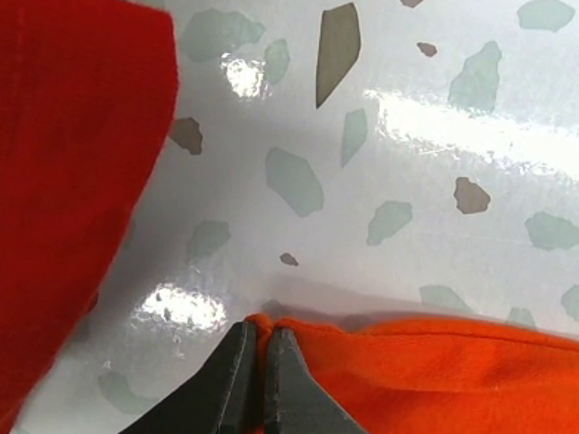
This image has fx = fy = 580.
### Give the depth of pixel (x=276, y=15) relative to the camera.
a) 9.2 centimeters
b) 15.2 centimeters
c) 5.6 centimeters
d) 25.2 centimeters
b

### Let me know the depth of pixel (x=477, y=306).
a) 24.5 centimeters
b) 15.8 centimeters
b

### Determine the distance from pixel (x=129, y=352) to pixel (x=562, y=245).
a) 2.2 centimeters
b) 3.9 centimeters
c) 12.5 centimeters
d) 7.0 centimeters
c

